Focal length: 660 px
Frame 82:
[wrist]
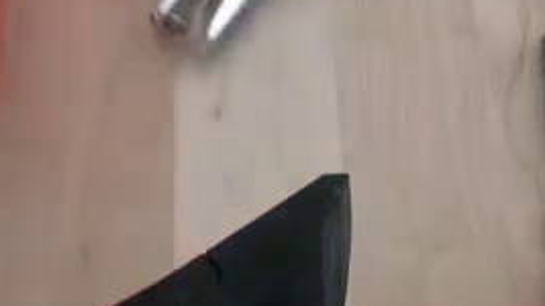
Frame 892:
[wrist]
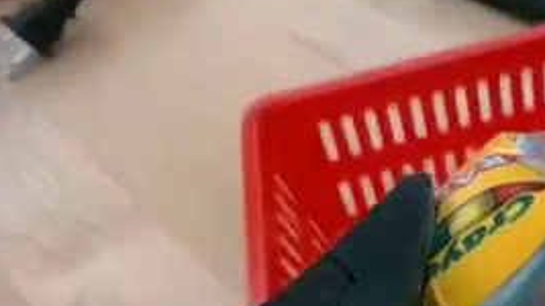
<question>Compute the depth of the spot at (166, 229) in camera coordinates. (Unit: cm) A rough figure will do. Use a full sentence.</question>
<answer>In camera coordinates, the spot at (166, 229) has a depth of 25cm.</answer>
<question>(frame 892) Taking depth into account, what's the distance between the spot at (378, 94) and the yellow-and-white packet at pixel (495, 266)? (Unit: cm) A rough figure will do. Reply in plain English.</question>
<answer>Straight-line distance, the spot at (378, 94) to the yellow-and-white packet at pixel (495, 266): 12cm.</answer>
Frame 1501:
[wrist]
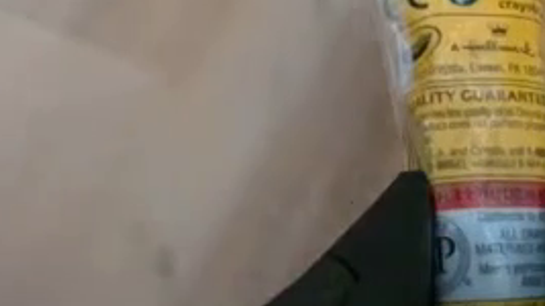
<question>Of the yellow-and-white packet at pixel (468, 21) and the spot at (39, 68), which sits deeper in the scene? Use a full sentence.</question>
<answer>When the yellow-and-white packet at pixel (468, 21) and the spot at (39, 68) are compared by camera distance, the farther is the spot at (39, 68).</answer>
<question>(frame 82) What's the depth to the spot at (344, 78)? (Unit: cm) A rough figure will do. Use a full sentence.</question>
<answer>Along the camera's viewing axis, the spot at (344, 78) is 20cm out.</answer>
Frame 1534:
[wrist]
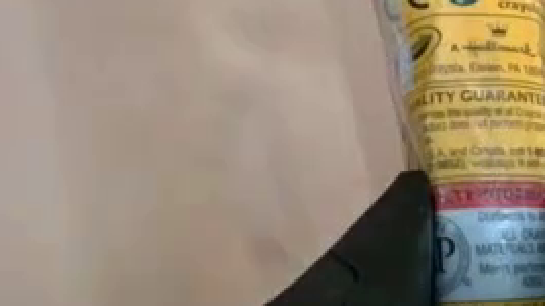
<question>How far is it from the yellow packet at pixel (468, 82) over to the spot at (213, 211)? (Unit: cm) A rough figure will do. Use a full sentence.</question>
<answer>The distance of the yellow packet at pixel (468, 82) from the spot at (213, 211) is about 14cm.</answer>
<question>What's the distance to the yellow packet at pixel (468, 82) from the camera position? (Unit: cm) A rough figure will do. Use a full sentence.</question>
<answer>The camera sees the yellow packet at pixel (468, 82) at a depth of 9cm.</answer>
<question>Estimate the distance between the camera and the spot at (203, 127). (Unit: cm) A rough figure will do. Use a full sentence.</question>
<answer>The spot at (203, 127) lies at roughly 22cm from the camera.</answer>
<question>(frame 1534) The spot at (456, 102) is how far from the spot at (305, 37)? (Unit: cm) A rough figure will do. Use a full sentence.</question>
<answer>The estimated distance from the spot at (456, 102) to the spot at (305, 37) is 15cm.</answer>
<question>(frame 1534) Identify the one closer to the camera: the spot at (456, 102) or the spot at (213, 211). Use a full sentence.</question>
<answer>Of the spot at (456, 102) and the spot at (213, 211), nearest the camera position is the spot at (456, 102).</answer>
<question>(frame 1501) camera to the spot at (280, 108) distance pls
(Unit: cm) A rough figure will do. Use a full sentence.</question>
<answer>From where the picture was taken, the spot at (280, 108) is about 14cm away.</answer>
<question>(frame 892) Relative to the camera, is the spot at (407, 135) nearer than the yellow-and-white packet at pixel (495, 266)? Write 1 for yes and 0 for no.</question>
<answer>0</answer>
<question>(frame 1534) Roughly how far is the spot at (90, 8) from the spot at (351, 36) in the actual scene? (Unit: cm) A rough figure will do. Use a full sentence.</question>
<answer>The segment joining the spot at (90, 8) and the spot at (351, 36) has a length of 9cm.</answer>
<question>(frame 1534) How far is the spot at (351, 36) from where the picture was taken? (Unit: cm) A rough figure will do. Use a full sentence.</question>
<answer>The camera is separated from the spot at (351, 36) by 24cm.</answer>
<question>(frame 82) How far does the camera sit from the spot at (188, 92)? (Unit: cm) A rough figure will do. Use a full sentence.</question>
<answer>The spot at (188, 92) is at a depth of 20cm.</answer>
